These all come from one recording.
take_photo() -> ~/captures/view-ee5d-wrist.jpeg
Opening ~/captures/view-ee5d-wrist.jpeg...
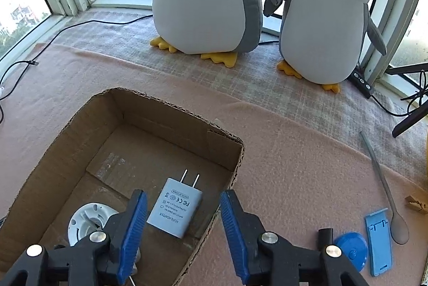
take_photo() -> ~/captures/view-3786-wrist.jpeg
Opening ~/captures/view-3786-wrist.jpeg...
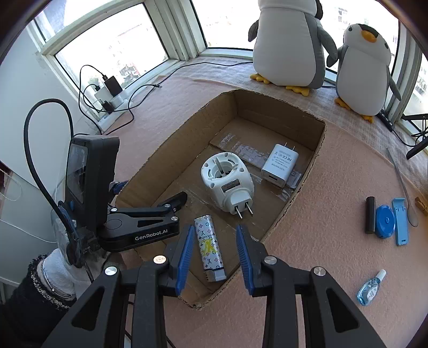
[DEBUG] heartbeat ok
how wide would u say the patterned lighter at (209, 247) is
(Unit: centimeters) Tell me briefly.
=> Around 2.3 centimeters across.
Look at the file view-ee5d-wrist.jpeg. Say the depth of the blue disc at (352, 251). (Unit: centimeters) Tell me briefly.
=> The depth is 15.2 centimeters.
